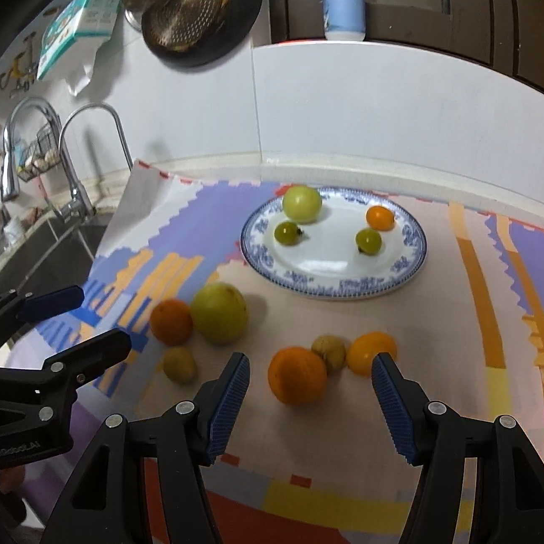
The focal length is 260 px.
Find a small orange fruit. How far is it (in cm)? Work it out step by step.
Location: (370, 344)
Edges: (349, 367), (392, 337)
Size in the image = sqrt((392 - 349)^2 + (367 - 337)^2) = 52 px
True size ≈ 3.8 cm
Distance = focal length * true size / size in the image = 260 * 3.8 / 52 = 19.0 cm
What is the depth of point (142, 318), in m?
0.226
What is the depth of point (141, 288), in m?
0.258
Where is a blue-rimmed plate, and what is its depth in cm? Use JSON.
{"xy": [326, 265], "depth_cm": 26.9}
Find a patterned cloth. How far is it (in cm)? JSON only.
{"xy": [510, 319], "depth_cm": 21.1}
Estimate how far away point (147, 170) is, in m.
0.364
